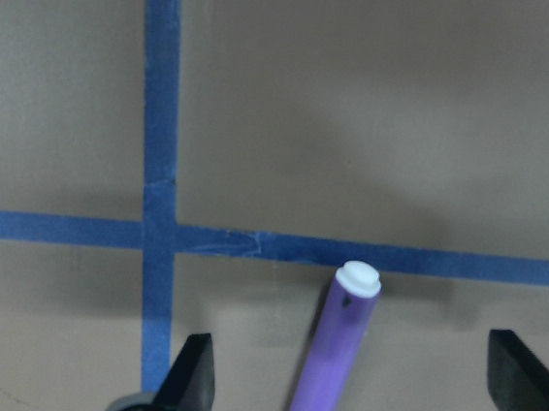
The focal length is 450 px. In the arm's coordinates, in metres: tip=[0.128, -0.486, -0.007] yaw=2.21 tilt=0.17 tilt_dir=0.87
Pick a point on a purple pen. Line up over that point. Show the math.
Purple pen: at (354, 289)
Spot straight below the gripper: (347, 341)
Error right in the picture ≈ 0.002 m
Error up in the picture ≈ 0.027 m
Picture right, in the arm's axes = (cos(yaw), sin(yaw)) = (cos(2.21), sin(2.21)) = (-0.597, 0.803)
Picture up, in the arm's axes = (-sin(yaw), cos(yaw)) = (-0.803, -0.597)
Move = error right * picture right + error up * picture up = 0.002 * (-0.597, 0.803) + 0.027 * (-0.803, -0.597) = (-0.023, -0.015) m
Goal = tip + move = (0.128, -0.486) + (-0.023, -0.015) = (0.105, -0.501) m
Distance to move = sqrt((-0.023)^2 + (-0.015)^2) = 0.027 m
Already lined up (within 0.02 m)? 0.027 >= 0.02, so no
